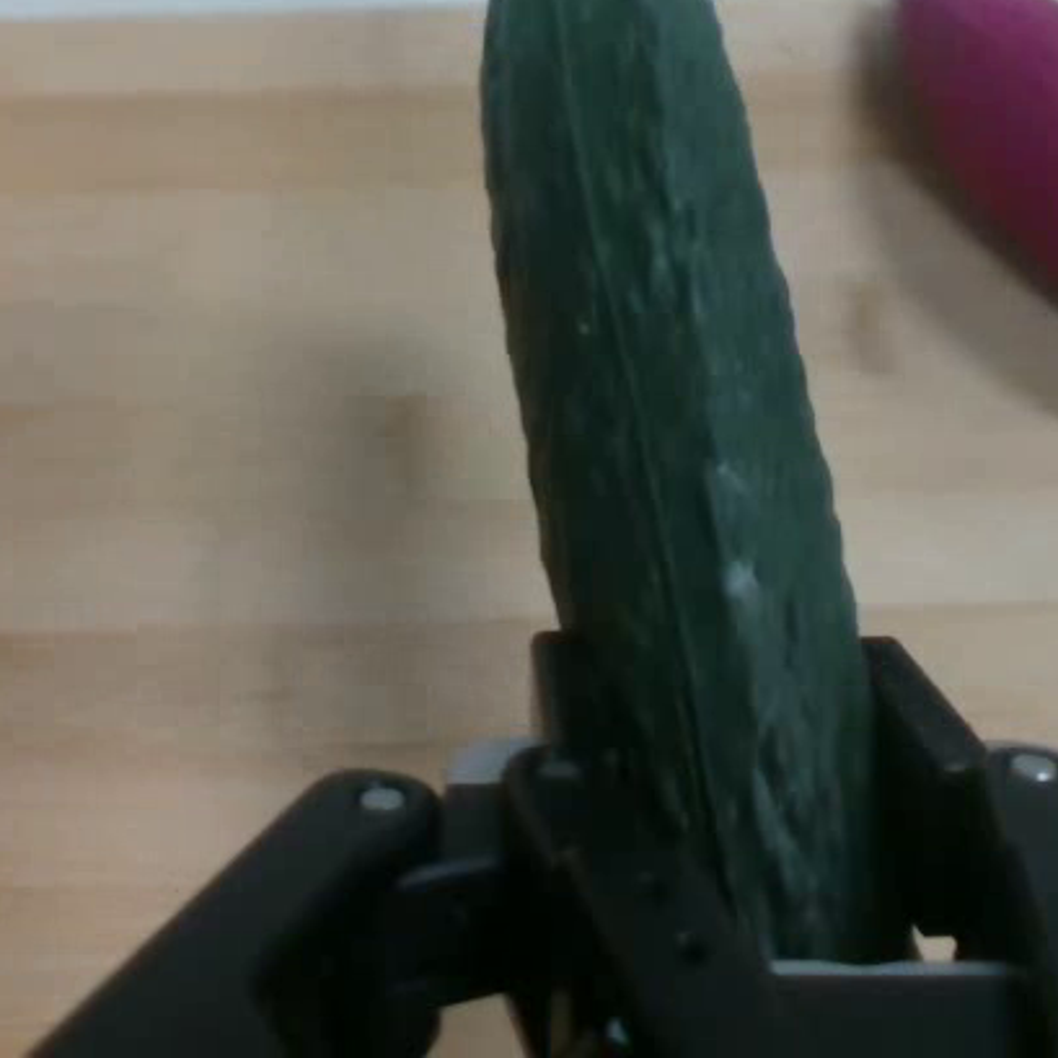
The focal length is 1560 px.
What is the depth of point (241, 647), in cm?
30.4
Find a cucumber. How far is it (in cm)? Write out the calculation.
Pixel: (666, 412)
Edge pixels: (529, 452), (808, 400)
Span in pixels = sqrt((808 - 529)^2 + (452 - 400)^2) = 284 px
Actual span ≈ 3.0 cm
Depth = focal length * actual span / span in pixels = 1560 * 3.0 / 284 = 16.5 cm
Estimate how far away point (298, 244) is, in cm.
33.0
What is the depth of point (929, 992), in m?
0.108
